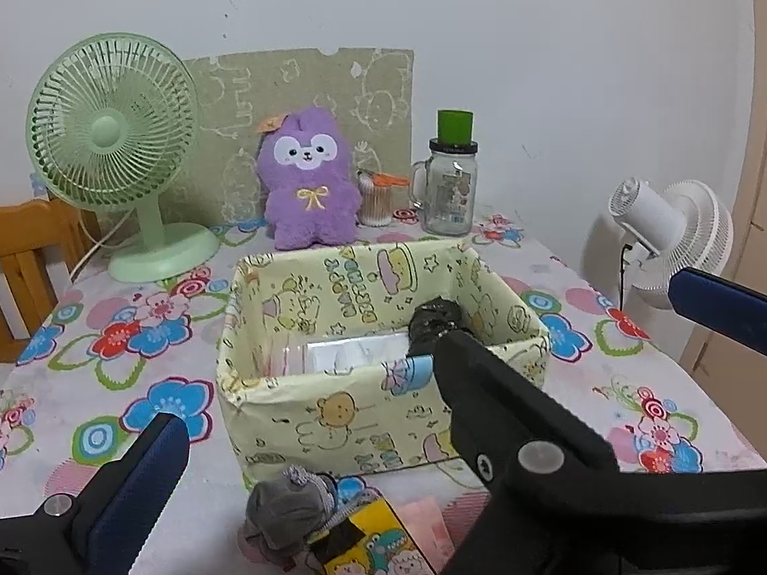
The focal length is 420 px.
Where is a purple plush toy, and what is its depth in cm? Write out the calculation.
Position in the image: (304, 162)
Opposite edges: (265, 185), (349, 172)
Size in the image = √((349 − 265)² + (185 − 172)²) = 85 px
True size ≈ 12.2 cm
Distance from the camera = focal length × true size / size in the image = 420 × 12.2 / 85 = 60.3 cm
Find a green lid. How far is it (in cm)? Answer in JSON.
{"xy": [454, 123], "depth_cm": 54.0}
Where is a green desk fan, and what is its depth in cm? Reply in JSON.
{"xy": [112, 113], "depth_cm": 35.8}
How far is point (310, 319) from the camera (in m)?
0.358
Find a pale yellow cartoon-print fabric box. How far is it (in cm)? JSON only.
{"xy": [368, 419], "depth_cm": 22.4}
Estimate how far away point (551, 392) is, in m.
0.325
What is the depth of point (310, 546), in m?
0.198
